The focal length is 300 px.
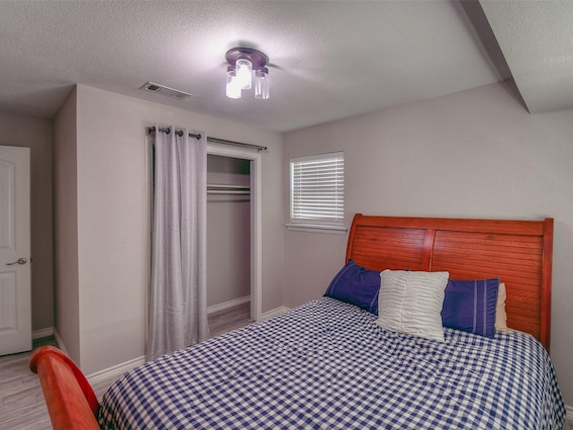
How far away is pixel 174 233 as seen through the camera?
9.62 feet

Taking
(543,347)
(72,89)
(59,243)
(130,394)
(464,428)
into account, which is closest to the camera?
(464,428)

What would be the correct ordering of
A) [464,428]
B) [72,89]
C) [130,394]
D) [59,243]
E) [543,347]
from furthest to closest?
[59,243], [72,89], [543,347], [130,394], [464,428]

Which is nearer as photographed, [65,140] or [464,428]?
[464,428]

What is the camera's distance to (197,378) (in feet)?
4.92

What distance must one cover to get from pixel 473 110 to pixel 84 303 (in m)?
3.58

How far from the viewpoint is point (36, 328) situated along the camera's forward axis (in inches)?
140

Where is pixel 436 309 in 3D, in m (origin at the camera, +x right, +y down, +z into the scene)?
(1.01, 0.63, 1.96)

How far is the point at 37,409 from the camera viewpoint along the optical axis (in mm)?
2329

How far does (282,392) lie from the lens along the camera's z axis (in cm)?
138

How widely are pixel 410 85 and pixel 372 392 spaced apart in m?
2.19

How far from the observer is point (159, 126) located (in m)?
2.87

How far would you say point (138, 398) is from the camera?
1.39 metres

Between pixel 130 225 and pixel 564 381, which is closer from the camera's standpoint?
pixel 564 381

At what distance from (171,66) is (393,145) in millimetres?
2047

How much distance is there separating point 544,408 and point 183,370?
1864 millimetres

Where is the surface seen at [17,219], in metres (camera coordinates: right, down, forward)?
(-2.79, 0.04, 3.26)

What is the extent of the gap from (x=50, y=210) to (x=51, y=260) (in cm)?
58

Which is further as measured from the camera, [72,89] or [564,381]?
[72,89]

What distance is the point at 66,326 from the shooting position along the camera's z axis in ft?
10.1

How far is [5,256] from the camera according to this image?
10.6 ft

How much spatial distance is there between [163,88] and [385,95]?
1886 mm

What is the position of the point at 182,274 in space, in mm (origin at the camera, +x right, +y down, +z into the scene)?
(-1030, 596, 3043)
